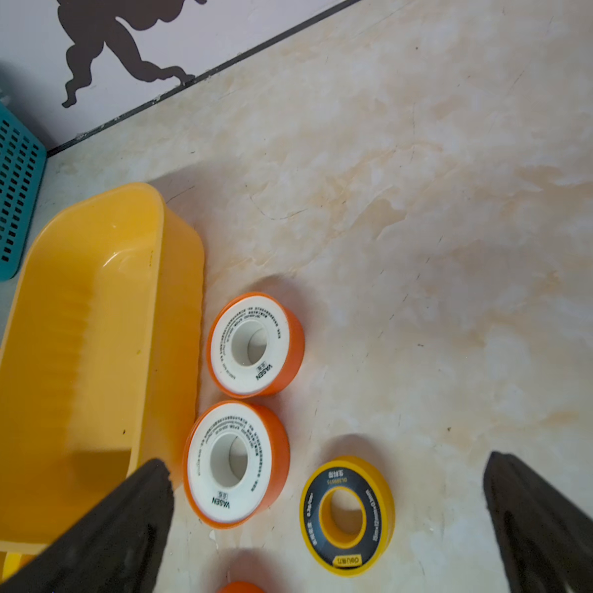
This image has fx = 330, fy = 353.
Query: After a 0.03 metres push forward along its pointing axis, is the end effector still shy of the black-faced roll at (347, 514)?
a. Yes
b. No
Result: a
